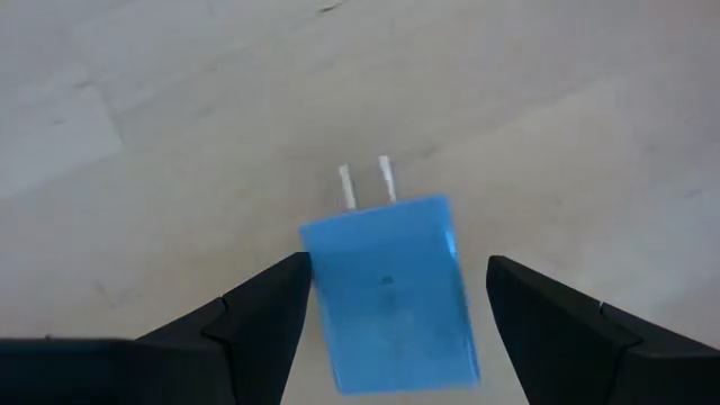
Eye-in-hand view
gripper translation to the small blue charger block seen at column 388, row 299 ... Left: 3 mm, down: 7 mm, back: 6 mm
